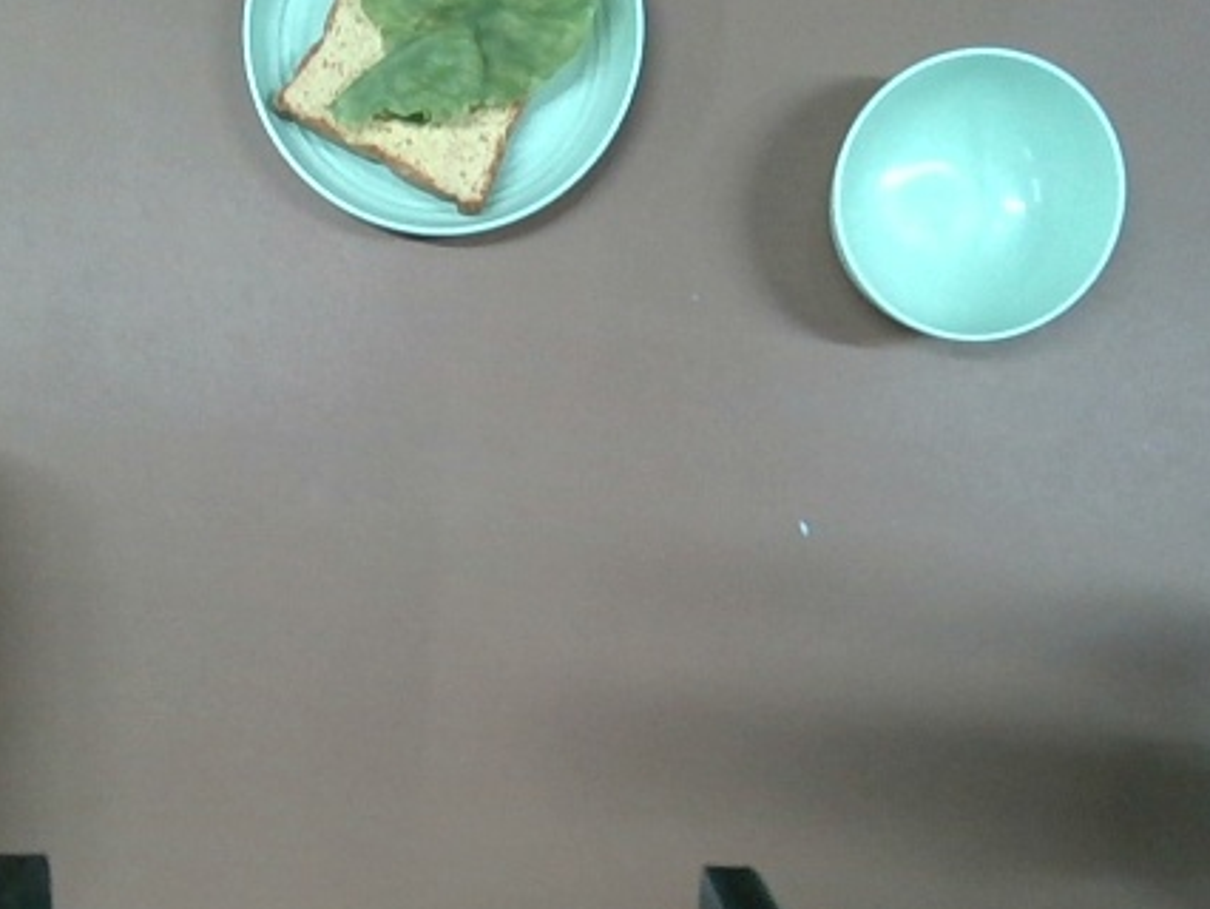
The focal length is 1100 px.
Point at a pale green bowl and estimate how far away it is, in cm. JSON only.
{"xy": [978, 205], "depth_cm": 55.5}
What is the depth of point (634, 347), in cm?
58.0
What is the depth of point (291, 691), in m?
0.601
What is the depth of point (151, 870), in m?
0.612
